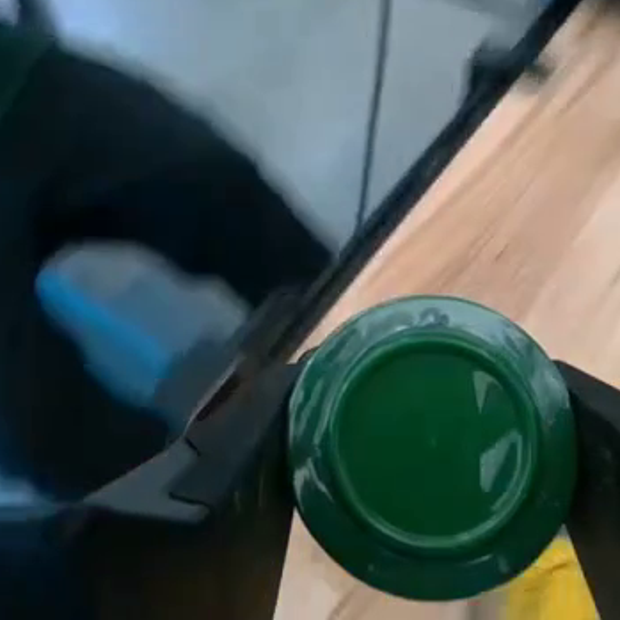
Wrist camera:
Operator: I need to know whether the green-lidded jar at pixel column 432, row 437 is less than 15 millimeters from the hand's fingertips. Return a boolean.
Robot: false
